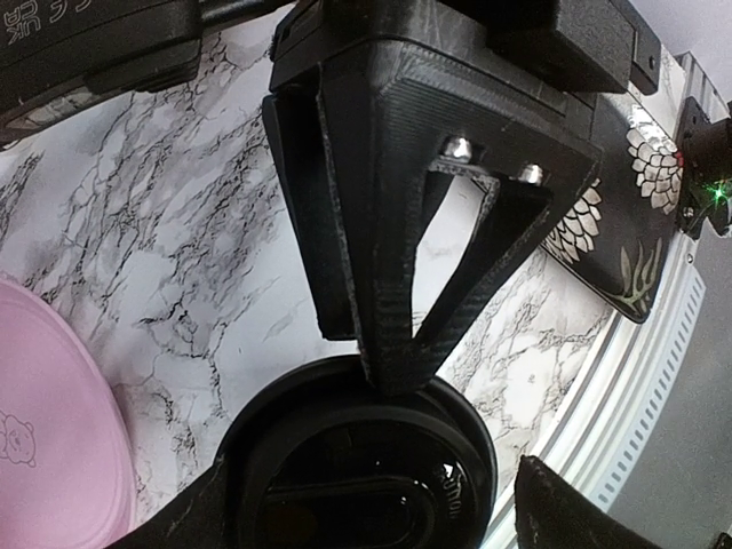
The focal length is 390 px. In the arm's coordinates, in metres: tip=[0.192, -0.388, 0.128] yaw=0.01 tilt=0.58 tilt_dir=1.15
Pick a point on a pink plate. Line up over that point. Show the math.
Pink plate: at (66, 480)
Where the gripper would land: (371, 476)
Offset right in the image ≈ -0.163 m
Offset up in the image ≈ -0.056 m
Image right, in the arm's axes = (cos(yaw), sin(yaw)) = (cos(0.01), sin(0.01)) = (1.000, 0.010)
Image up, in the arm's axes = (-sin(yaw), cos(yaw)) = (-0.010, 1.000)
Move = offset right · image right + offset up · image up = -0.163 · (1.000, 0.010) + (-0.056) · (-0.010, 1.000) = (-0.162, -0.058) m
Goal = tip + move = (0.192, -0.388) + (-0.162, -0.058) = (0.030, -0.446) m
Distance to move = √((-0.162)² + (-0.058)²) = 0.172 m
Lined up already (within 0.02 m)? 0.172 ≥ 0.02, so no
